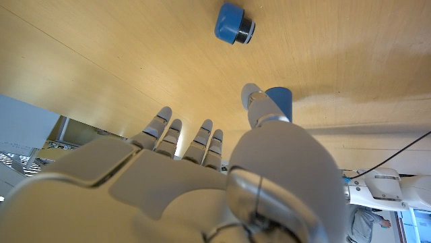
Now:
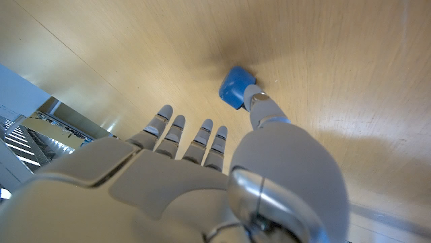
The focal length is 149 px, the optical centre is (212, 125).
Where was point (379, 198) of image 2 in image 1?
[378, 105]
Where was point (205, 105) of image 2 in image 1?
[204, 63]
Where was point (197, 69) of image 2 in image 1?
[191, 22]
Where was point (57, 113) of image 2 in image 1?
[66, 136]
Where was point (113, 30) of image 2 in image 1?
[109, 10]
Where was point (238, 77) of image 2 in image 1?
[227, 11]
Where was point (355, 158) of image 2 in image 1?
[347, 67]
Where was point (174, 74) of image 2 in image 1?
[171, 38]
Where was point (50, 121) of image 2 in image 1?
[62, 147]
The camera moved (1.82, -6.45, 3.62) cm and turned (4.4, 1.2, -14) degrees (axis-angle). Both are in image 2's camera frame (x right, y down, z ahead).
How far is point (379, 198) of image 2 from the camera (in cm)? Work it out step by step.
In image 1: (378, 105)
Lens distortion: small, but non-square pixels can throw off triangulation
Depth by eye ≈ 31.5 cm
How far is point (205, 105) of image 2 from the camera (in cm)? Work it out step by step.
In image 1: (204, 63)
Lens distortion: small, but non-square pixels can throw off triangulation
Depth by eye ≈ 29.7 cm
